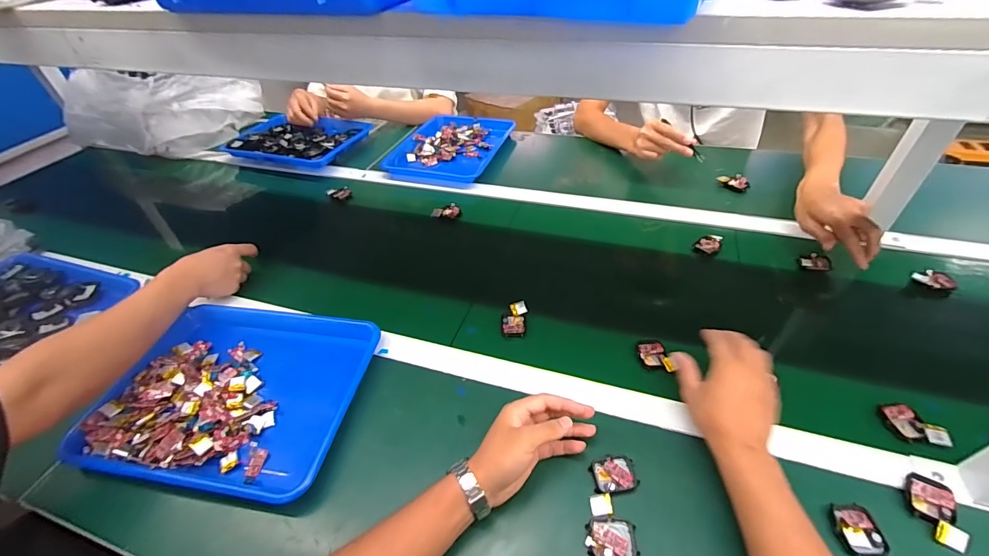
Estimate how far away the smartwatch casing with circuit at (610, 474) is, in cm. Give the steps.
Endpoints: (592, 474), (635, 474)
Physical span ≈ 4.8 cm
Span in pixels = 635 - 592 = 43 px
Focal length ≈ 420 px
Distance = focal length × physical span / span in pixels = 420 × 4.8 / 43 = 46.9 cm
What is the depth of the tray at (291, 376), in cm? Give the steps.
Endpoints: (60, 458), (379, 329)
Physical span ≈ 46.8 cm
Span in pixels = √((379 - 60)² + (458 - 329)²) = 344 px
Distance = focal length × physical span / span in pixels = 420 × 46.8 / 344 = 57.1 cm
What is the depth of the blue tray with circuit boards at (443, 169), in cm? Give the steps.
Endpoints: (380, 166), (513, 123)
Physical span ≈ 36.0 cm
Span in pixels = √((513 - 380)² + (166 - 123)²) = 140 px
Distance = focal length × physical span / span in pixels = 420 × 36.0 / 140 = 108.0 cm
